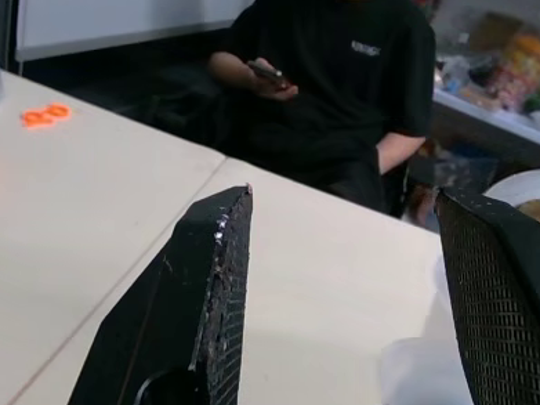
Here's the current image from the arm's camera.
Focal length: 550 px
**Question:** Which has more distance from the camera: the spot at pixel (363, 20) or the spot at pixel (495, 214)?
**Answer:** the spot at pixel (363, 20)

**Question:** Does the spot at pixel (471, 360) fall at a range of less than 10 centimetres from the camera?
**Answer:** yep

**Question:** Depth to the spot at pixel (239, 50), please. Give it in centimeters.
**Answer:** 128.6 centimetres

